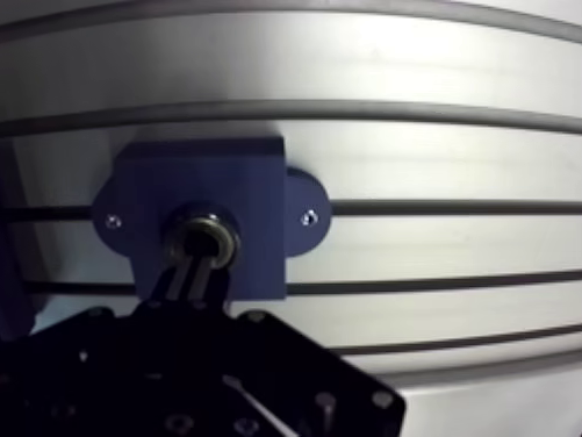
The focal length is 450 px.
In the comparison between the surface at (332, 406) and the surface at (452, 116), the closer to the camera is the surface at (332, 406).
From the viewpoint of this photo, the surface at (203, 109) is 20.0 centimeters away.
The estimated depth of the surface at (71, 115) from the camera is 19.7 centimeters.
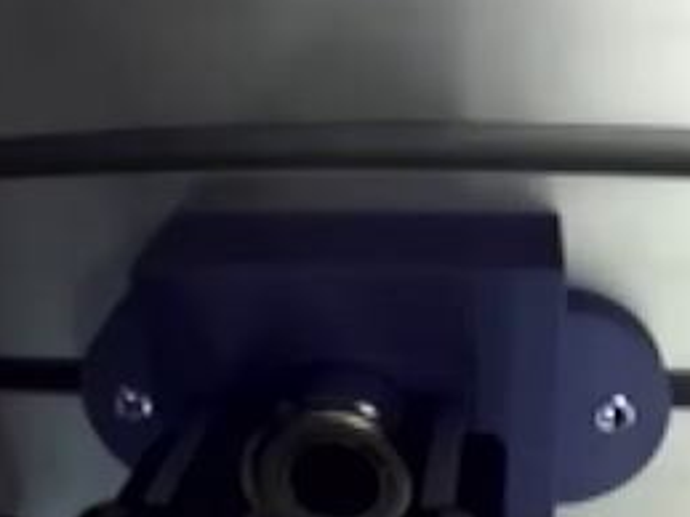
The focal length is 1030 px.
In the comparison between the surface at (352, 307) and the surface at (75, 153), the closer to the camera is the surface at (352, 307).
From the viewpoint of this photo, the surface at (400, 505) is 17.2 centimeters away.
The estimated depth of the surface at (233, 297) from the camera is 17.7 centimeters.
